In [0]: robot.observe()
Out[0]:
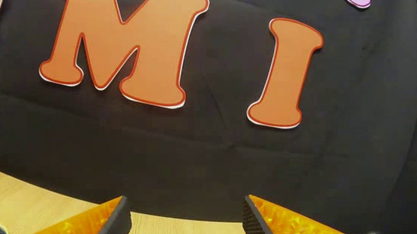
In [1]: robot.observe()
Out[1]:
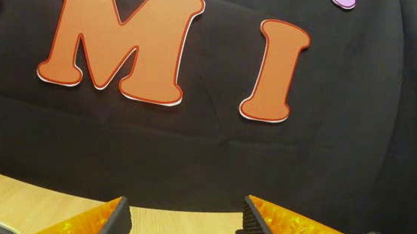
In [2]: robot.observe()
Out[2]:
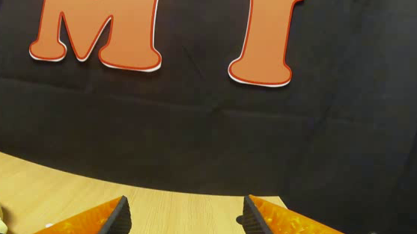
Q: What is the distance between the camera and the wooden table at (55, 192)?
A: About 19.6 inches
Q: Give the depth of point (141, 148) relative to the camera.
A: About 22.8 inches
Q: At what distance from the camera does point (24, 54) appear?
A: About 18.3 inches
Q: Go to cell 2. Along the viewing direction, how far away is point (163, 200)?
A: About 23.3 inches
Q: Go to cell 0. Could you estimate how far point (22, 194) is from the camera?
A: About 19.0 inches
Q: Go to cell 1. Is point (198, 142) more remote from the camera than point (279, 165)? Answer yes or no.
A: No
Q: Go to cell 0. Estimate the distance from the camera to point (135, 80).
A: About 19.3 inches
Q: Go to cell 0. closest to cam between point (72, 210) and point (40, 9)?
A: Point (40, 9)
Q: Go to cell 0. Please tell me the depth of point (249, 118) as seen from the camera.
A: About 22.0 inches
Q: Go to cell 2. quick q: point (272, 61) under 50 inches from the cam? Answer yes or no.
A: Yes
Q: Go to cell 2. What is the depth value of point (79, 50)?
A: About 18.8 inches
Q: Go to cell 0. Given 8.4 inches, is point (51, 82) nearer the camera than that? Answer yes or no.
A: No
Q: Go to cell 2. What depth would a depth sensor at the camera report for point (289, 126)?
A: About 23.1 inches
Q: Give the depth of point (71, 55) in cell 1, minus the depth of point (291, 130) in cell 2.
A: -5.3 inches
